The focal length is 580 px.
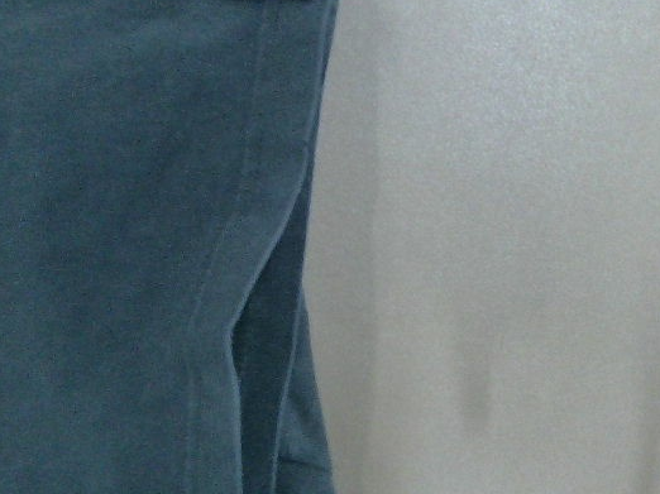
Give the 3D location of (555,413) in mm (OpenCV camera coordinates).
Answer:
(74, 55, 192)

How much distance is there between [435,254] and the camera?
0.641 feet

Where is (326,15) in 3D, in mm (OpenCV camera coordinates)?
(-1, -75, 190)

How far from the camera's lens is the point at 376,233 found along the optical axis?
0.644ft

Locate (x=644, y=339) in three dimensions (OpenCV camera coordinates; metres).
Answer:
(0.103, 0.030, 0.193)

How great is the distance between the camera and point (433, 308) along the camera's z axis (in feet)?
0.637

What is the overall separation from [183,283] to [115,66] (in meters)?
0.075

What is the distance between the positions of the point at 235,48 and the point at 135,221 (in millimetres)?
66

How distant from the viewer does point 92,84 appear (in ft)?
0.628

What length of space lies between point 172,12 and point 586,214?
154 mm

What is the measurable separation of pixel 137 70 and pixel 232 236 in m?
0.064

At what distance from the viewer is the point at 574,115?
198 mm

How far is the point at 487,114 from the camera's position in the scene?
0.199 m

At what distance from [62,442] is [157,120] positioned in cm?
10.8

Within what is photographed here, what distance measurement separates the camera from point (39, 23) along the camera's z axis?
0.645ft

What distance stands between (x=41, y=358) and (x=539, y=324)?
16.3 cm

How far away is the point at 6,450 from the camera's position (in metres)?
0.185

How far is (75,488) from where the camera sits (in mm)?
183
